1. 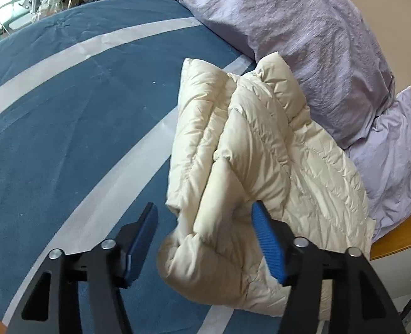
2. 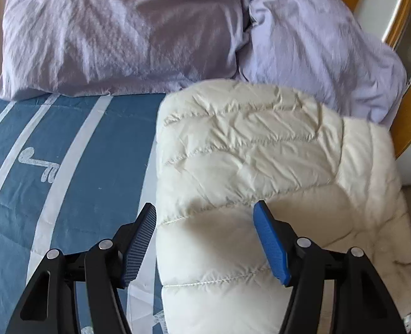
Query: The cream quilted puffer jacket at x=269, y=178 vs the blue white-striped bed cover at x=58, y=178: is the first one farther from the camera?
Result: no
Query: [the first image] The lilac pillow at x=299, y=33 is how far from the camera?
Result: About 27.5 cm.
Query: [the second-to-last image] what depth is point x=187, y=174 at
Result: Roughly 11.2 cm.
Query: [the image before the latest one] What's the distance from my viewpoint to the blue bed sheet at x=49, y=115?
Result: I'd estimate 10.8 cm.
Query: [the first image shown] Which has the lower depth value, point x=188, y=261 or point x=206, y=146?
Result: Closer: point x=188, y=261
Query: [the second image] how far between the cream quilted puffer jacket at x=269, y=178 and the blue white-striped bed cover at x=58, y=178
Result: 25.6 cm or so.
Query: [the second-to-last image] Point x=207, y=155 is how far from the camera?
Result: Looks like 12.1 cm.
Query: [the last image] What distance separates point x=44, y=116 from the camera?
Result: Roughly 25.9 cm.
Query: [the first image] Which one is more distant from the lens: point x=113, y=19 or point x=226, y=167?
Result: Point x=113, y=19 sits farther back.
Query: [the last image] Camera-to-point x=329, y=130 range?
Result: Looks like 16.7 cm.
